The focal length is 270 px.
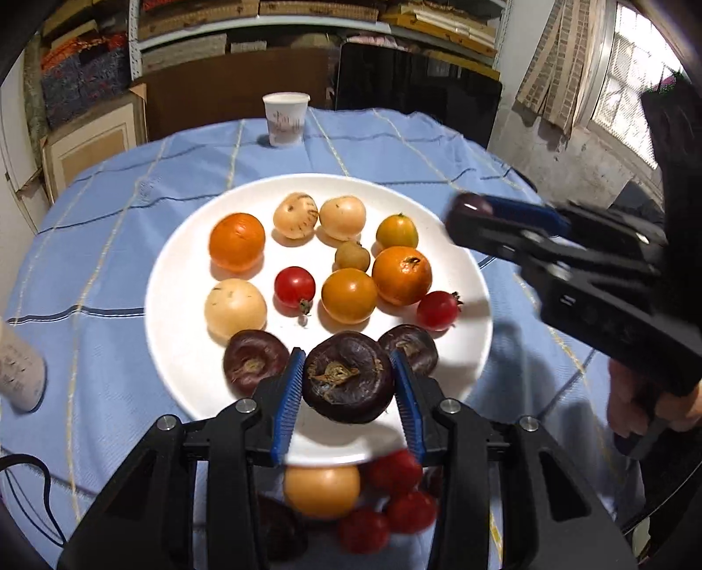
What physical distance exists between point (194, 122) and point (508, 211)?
1252mm

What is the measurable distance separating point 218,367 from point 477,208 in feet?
0.591

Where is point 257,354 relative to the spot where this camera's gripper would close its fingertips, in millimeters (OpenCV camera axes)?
(-50, 1, 11)

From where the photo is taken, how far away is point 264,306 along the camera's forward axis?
0.555 ft

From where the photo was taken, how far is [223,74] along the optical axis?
2.539 ft

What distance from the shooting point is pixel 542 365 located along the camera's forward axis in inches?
7.59

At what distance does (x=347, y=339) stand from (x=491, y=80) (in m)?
1.722

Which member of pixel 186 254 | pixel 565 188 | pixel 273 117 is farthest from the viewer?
pixel 565 188

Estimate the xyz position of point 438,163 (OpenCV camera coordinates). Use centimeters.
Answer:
(15.5, -21.5, 40.8)

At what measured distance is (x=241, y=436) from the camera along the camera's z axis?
0.063m

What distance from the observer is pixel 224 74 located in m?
0.775

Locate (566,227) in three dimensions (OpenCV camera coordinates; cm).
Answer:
(11.9, -3.4, 10.8)

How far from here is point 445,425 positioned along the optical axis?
0.232ft

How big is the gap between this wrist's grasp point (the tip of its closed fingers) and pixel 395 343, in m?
0.042

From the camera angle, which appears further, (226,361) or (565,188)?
(565,188)

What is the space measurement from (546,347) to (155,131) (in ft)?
4.601

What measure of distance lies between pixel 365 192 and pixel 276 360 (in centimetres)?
19.2

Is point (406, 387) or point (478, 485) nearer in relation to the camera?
point (478, 485)

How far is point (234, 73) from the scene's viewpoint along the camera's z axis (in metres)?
0.791

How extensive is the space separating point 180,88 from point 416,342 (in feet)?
4.205

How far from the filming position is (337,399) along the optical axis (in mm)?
97

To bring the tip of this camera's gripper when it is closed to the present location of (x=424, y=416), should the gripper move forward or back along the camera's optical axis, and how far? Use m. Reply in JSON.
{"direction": "back", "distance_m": 0.057}

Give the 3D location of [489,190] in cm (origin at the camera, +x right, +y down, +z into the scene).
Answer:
(23.0, -15.9, 37.2)

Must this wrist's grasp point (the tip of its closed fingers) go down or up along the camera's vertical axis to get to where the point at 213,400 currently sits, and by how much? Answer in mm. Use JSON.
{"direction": "down", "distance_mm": 27}

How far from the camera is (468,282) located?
205mm

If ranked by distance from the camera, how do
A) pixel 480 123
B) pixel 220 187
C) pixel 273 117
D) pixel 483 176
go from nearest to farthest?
pixel 220 187
pixel 273 117
pixel 483 176
pixel 480 123

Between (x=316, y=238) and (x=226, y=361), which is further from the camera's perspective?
(x=316, y=238)
